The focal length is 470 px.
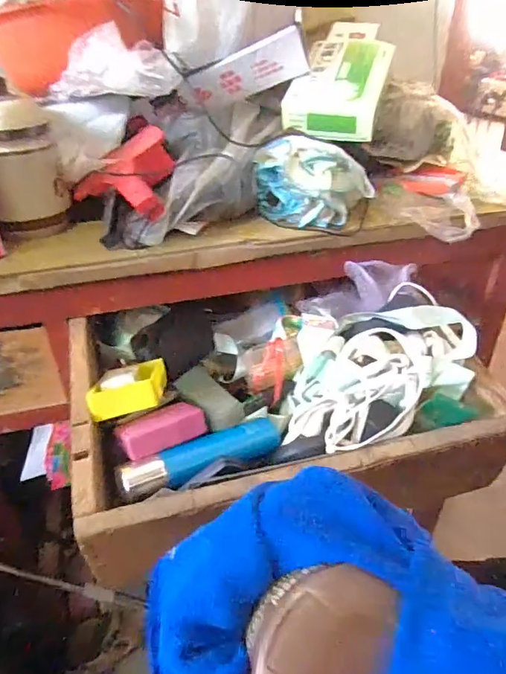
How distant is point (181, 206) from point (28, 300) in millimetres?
192

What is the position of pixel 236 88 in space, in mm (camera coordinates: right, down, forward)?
(-21, -308, 583)

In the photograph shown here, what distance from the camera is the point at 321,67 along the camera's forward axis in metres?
0.592

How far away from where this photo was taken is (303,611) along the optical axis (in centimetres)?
17.2

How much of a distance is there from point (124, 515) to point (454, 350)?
0.363 metres

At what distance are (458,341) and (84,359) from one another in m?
0.397

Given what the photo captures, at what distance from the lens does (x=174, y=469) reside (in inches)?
16.11

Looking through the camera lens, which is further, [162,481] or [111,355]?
[111,355]

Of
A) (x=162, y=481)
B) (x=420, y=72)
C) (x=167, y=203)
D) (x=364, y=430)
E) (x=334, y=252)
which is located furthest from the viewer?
(x=420, y=72)

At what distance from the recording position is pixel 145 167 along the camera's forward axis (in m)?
0.532

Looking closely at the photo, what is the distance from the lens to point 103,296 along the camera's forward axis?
521mm

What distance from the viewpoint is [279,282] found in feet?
1.879

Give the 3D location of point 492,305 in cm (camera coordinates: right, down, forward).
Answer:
(35.4, -4.7, 69.4)

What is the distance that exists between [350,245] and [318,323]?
113 mm

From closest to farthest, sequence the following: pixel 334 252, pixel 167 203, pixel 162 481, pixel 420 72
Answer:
pixel 162 481
pixel 167 203
pixel 334 252
pixel 420 72

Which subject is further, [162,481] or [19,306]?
[19,306]

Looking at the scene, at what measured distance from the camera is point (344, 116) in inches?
21.80

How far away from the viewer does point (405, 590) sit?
178 mm

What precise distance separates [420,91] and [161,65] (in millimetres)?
329

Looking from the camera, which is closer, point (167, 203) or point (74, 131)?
point (167, 203)

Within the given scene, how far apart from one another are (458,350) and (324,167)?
24.5 centimetres

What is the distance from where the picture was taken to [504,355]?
1690mm

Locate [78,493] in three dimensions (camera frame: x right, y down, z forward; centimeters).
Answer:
(-13.9, 12.5, 37.5)
